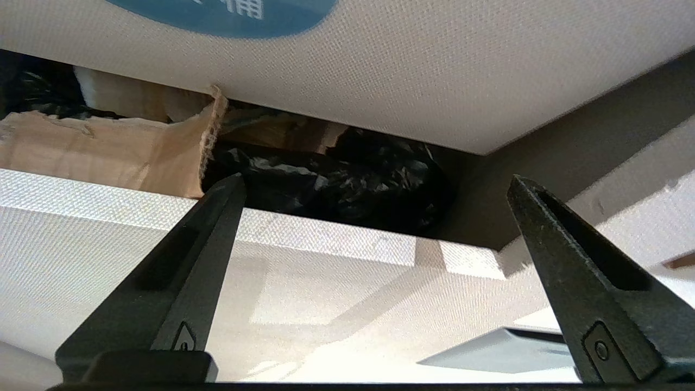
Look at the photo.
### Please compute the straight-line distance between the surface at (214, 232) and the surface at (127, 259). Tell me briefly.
8.8 cm or so.

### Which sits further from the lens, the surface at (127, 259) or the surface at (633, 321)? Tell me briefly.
The surface at (127, 259), by depth.

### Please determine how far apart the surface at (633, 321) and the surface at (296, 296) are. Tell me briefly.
The distance is about 15.6 cm.

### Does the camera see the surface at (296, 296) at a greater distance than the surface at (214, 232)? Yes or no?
Yes.

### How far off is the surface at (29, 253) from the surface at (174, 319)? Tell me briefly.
13.0 cm

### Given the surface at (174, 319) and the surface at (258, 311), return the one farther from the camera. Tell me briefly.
It would be the surface at (258, 311).

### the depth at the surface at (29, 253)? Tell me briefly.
Looks like 15.3 cm.

